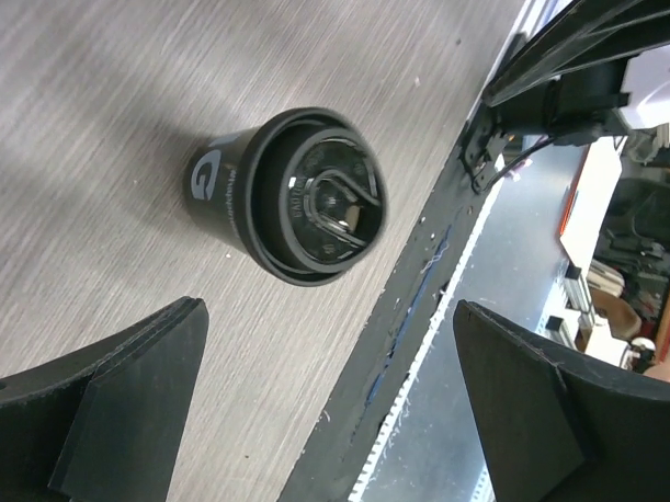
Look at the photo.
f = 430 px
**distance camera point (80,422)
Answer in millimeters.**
That's 76 millimeters.

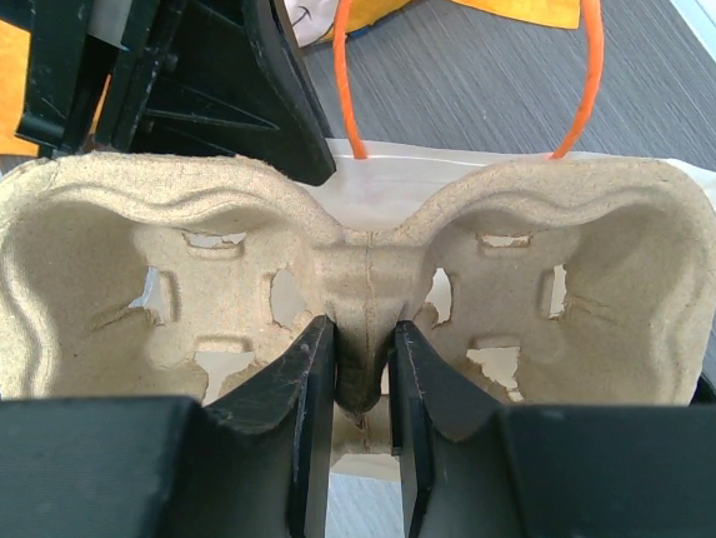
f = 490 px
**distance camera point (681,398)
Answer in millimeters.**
That's 137 millimeters.

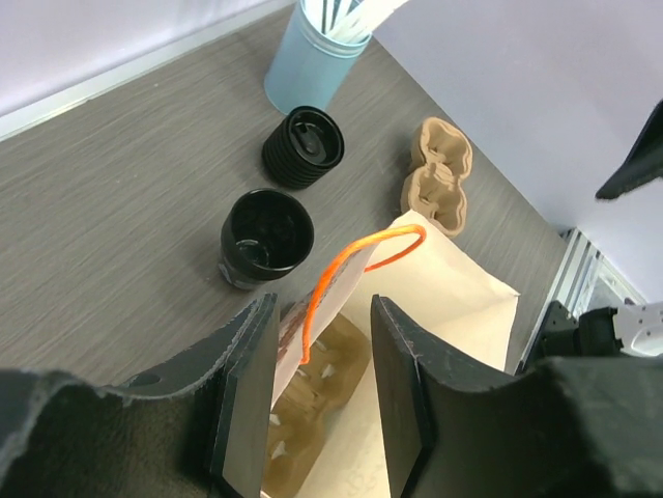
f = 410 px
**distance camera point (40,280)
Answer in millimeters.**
That's 416 millimeters.

